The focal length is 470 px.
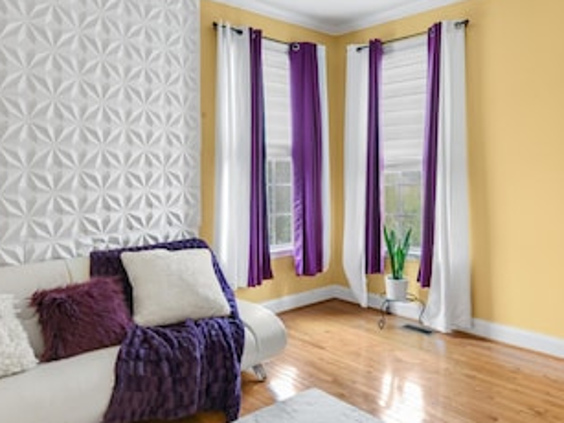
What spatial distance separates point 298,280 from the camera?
4.74 meters

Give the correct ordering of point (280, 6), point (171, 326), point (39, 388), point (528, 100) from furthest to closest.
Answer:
point (280, 6) > point (528, 100) > point (171, 326) > point (39, 388)

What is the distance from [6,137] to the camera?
293cm

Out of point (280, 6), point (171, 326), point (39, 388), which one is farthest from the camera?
point (280, 6)

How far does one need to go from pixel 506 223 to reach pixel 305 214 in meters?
1.75

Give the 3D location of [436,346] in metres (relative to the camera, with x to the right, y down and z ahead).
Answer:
(1.20, 1.02, 3.69)

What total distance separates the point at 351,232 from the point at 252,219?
1091 mm

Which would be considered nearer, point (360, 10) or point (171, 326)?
point (171, 326)

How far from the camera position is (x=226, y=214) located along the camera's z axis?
400 centimetres

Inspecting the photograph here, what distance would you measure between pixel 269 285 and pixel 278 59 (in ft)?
6.94

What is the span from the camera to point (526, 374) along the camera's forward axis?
10.3 ft

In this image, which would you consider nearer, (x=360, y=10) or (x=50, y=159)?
(x=50, y=159)

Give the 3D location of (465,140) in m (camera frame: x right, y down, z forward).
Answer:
(1.51, -0.59, 3.80)

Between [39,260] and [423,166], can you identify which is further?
[423,166]

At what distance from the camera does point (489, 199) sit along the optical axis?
3718mm

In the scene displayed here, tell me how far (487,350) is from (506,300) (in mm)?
410

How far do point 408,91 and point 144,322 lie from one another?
293 cm

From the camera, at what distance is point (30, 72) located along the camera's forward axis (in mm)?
3000

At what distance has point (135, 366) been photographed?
8.32ft

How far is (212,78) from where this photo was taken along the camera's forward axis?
392 centimetres

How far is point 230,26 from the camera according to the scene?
3898 mm

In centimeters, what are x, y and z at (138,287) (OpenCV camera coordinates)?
(-88, 46, 301)

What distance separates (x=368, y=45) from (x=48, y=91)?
2.76 m
